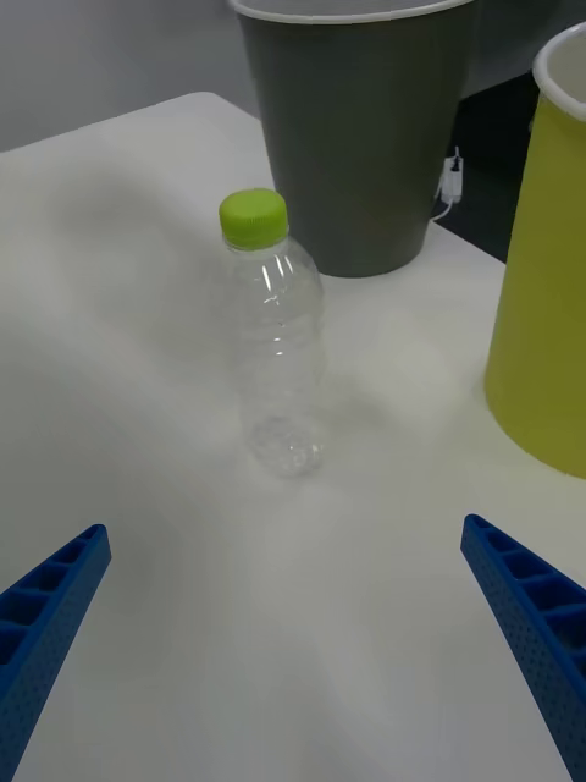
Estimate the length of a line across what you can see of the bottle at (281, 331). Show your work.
True span: about 4.6 cm
Edge pixels: (235, 336), (320, 327)
Apparent span = sqrt((320 - 235)^2 + (336 - 327)^2) = 85 px
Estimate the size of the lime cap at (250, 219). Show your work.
True span: about 3.0 cm
Edge pixels: (220, 223), (285, 215)
Apparent span = sqrt((285 - 220)^2 + (223 - 215)^2) = 65 px
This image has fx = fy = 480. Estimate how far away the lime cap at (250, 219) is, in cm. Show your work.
Depth = focal length * true span / apparent span = 480 * 3.0 / 65 = 22.2 cm
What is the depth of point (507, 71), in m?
2.483
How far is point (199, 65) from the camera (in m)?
1.650
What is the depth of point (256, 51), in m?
0.369
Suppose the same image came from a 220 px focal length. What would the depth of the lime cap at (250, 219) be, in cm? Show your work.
Depth = focal length * true span / apparent span = 220 * 3.0 / 65 = 10.2 cm
